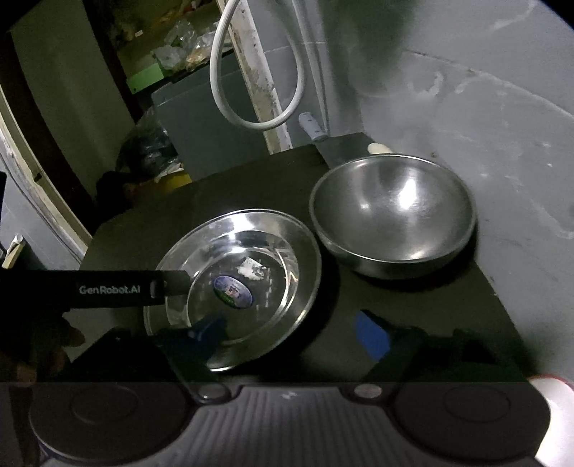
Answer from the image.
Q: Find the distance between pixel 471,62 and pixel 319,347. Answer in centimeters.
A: The distance is about 22.0 cm.
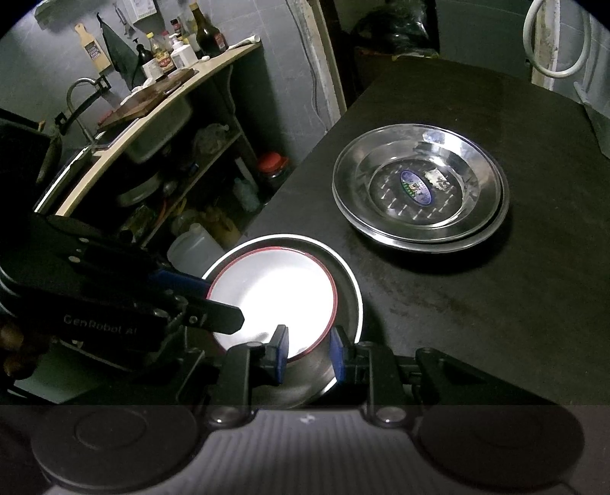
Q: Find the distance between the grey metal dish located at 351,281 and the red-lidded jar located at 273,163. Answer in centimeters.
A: The distance is about 121.6 cm.
